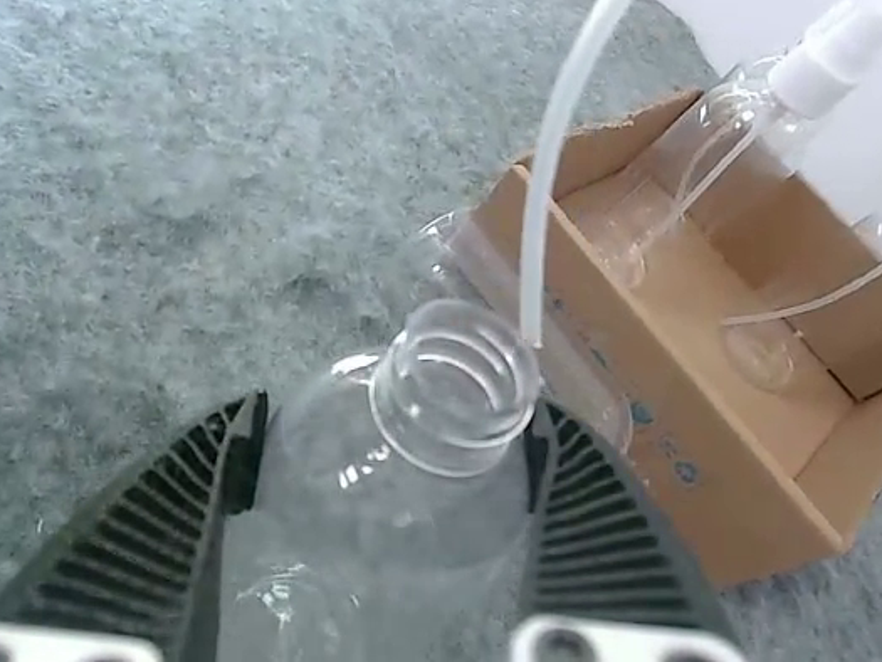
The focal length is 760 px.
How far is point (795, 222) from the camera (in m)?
0.347
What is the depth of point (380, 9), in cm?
38.2
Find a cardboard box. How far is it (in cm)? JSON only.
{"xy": [766, 478], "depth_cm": 22.9}
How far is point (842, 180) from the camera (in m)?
0.454
